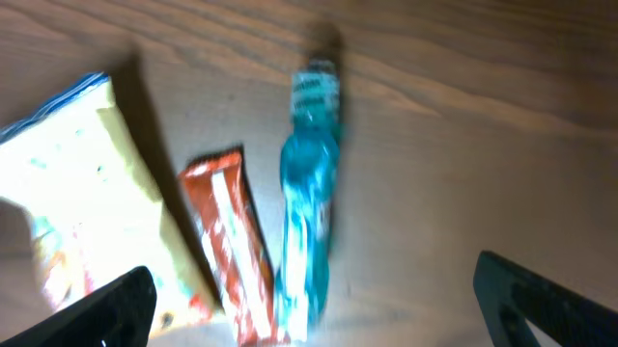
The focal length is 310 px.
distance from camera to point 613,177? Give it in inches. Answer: around 9.9 inches
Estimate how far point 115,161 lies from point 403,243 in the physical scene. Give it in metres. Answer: around 0.232 metres
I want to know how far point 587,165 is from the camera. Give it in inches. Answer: around 9.8 inches
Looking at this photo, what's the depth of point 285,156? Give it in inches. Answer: around 7.7 inches
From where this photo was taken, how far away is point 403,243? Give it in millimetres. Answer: around 270 millimetres
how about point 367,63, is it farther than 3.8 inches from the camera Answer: yep
